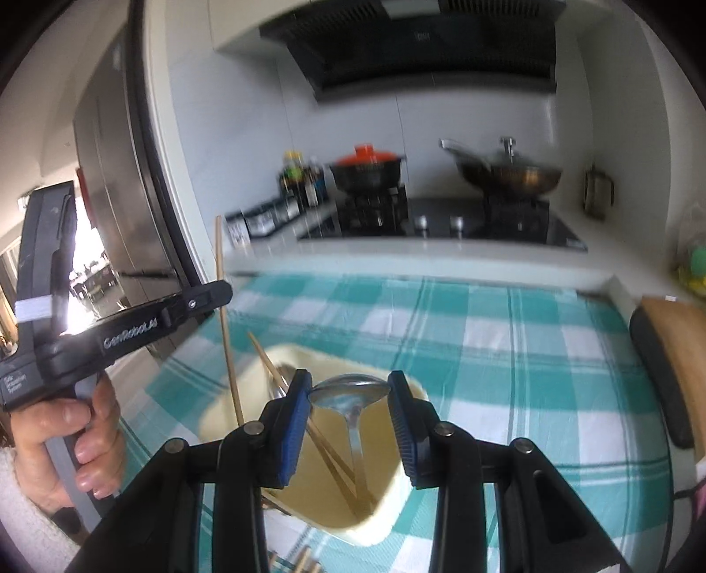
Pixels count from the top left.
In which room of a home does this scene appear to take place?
A kitchen
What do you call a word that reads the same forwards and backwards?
A palindrome
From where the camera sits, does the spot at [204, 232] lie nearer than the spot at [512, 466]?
no
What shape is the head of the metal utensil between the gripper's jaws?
Rounded, like a shallow bowl
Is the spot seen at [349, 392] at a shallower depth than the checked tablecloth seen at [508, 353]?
yes
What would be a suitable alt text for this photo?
A gripper holds a metal utensil over a cream container in a kitchen, with a hand holding another device at the left.
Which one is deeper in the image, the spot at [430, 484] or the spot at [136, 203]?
spot at [136, 203]
